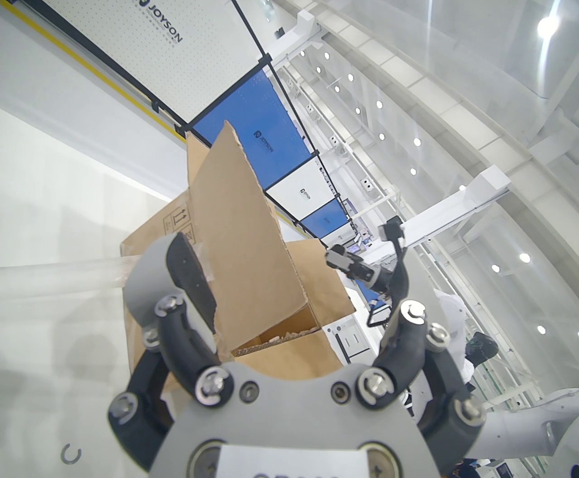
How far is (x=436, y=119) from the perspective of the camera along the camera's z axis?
481.9 cm

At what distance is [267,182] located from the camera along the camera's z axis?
10.683 ft

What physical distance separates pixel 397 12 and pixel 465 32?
173.5 centimetres

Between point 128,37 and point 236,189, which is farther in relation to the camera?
point 128,37

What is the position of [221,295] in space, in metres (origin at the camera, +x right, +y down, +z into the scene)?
(-0.069, 0.058, 0.222)

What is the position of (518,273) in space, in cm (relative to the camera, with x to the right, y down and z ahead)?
(542.4, 82.3, 466.7)

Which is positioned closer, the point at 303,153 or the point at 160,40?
the point at 160,40

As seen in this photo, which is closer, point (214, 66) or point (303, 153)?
point (214, 66)

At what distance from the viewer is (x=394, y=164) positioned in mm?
6602

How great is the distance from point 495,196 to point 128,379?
18.993ft

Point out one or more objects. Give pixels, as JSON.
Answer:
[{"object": "small C-shaped ring", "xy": [71, 453]}]

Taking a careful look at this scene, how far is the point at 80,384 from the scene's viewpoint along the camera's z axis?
0.726ft

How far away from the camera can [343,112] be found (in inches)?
278.97

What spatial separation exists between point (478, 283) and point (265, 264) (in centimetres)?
754.2

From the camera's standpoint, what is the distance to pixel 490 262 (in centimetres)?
531.8

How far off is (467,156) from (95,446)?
20.821 feet

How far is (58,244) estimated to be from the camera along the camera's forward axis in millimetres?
276

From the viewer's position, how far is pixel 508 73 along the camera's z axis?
3315 millimetres
